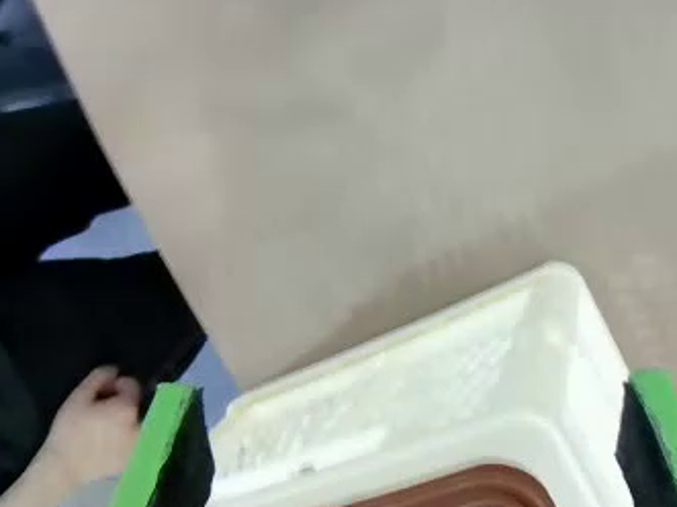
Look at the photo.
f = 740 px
- closest to lens, pixel (x=248, y=328) or pixel (x=524, y=182): pixel (x=524, y=182)
- closest to lens, pixel (x=448, y=489) or pixel (x=277, y=31): pixel (x=448, y=489)
- sensor-to-pixel (x=305, y=105) distance: 418 mm
- camera-to-pixel (x=363, y=50) distance: 396 mm
- pixel (x=250, y=434) camera distance: 417 mm
